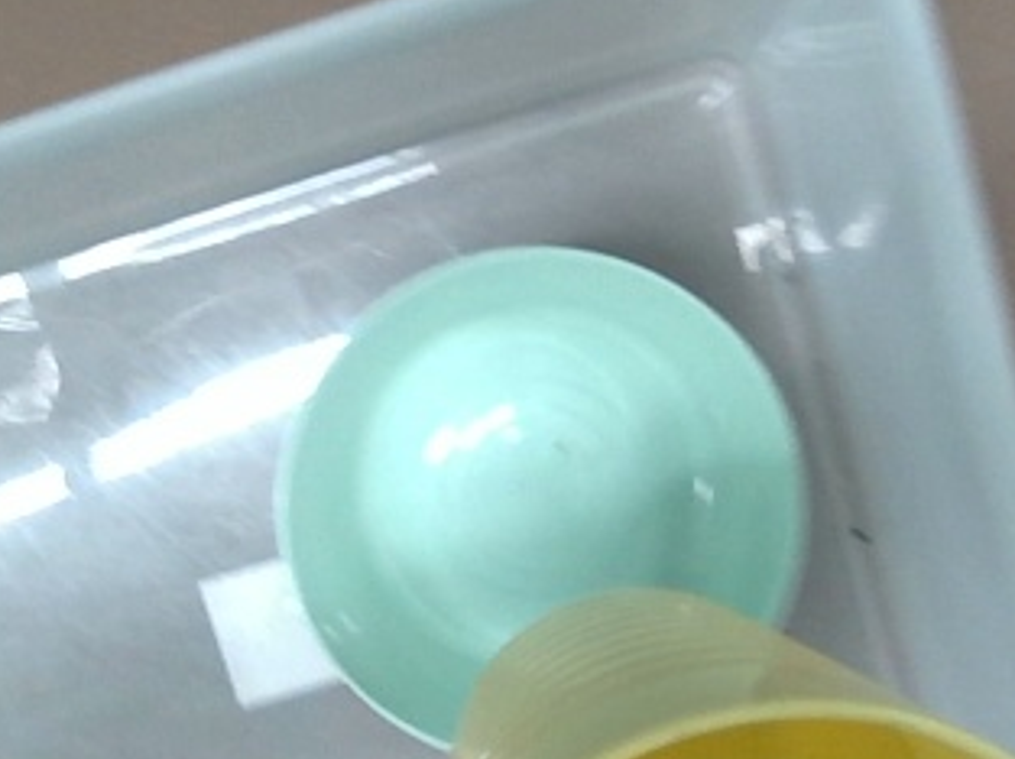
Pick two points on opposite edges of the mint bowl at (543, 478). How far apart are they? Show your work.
True span: about 12.4 cm
Opposite edges: (288, 567), (772, 382)
Span in pixels = sqrt((772 - 288)^2 + (567 - 382)^2) = 518 px
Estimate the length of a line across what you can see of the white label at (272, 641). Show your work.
True span: about 3.7 cm
Opposite edges: (248, 569), (291, 698)
Span in pixels = sqrt((291 - 248)^2 + (698 - 569)^2) = 136 px
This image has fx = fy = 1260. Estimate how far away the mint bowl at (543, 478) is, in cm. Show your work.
Depth = focal length * true span / span in pixels = 1260 * 12.4 / 518 = 30.2 cm
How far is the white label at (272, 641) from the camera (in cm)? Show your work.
Depth = focal length * true span / span in pixels = 1260 * 3.7 / 136 = 34.3 cm
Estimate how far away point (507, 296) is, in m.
0.313
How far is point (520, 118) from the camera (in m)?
0.322
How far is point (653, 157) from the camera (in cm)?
32.3
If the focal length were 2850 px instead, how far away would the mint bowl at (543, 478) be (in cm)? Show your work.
Depth = focal length * true span / span in pixels = 2850 * 12.4 / 518 = 68.2 cm
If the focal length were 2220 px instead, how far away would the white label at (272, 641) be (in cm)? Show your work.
Depth = focal length * true span / span in pixels = 2220 * 3.7 / 136 = 60.4 cm
